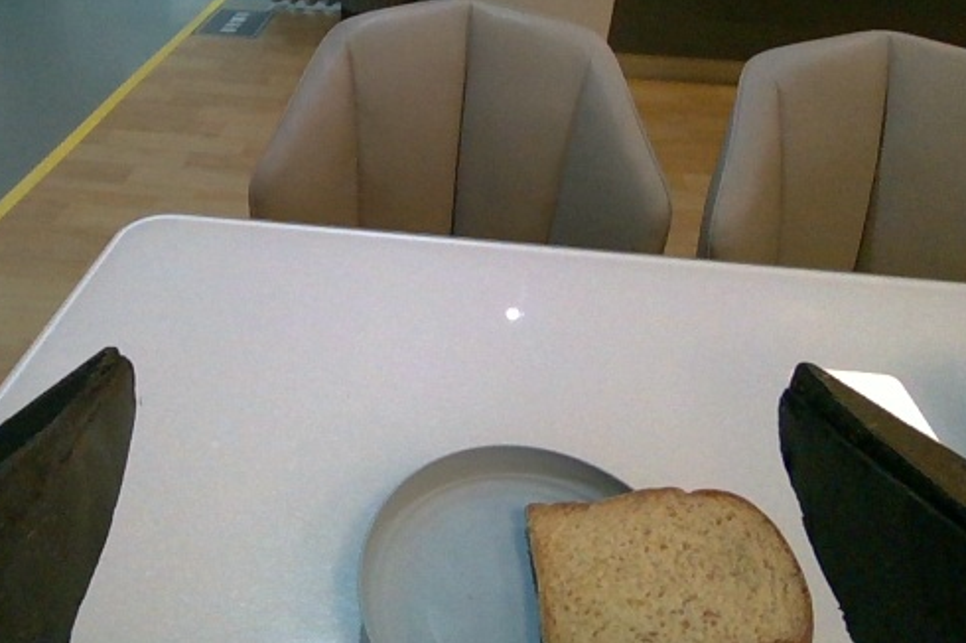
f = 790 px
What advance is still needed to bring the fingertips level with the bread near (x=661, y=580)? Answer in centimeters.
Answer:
19
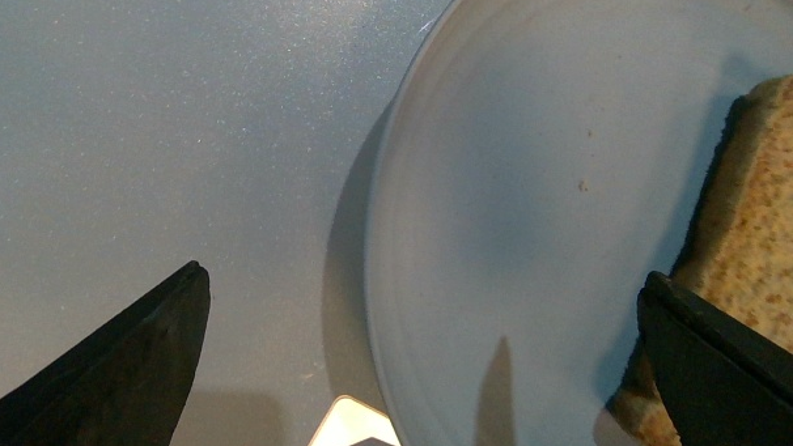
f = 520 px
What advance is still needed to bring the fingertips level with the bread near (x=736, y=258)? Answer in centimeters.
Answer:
3
